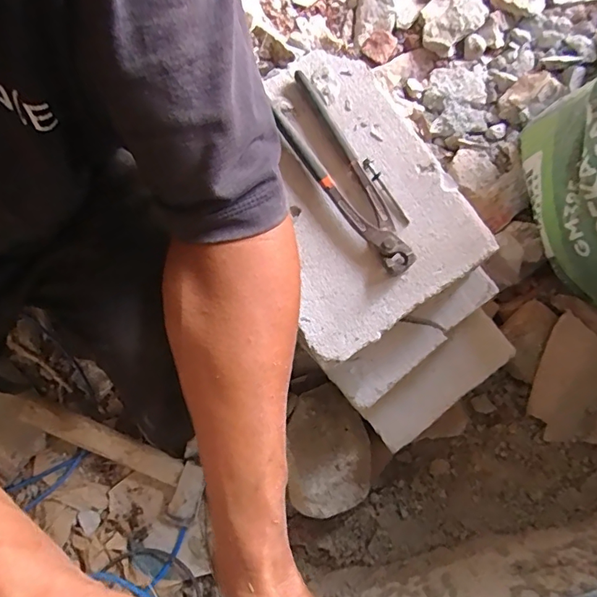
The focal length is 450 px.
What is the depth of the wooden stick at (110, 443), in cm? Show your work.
Opposite edges: (21, 404), (179, 477)
True size ≈ 23.8 cm
Apparent size = √((179 − 21)² + (477 − 404)²) = 174 px
Distance = focal length × true size / apparent size = 450 × 23.8 / 174 = 61.6 cm
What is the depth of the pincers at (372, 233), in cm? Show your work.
Opposite edges: (271, 102), (402, 273)
True size ≈ 20.6 cm
Apparent size = √((402 − 271)² + (273 − 102)²) = 215 px
Distance = focal length × true size / apparent size = 450 × 20.6 / 215 = 43.1 cm
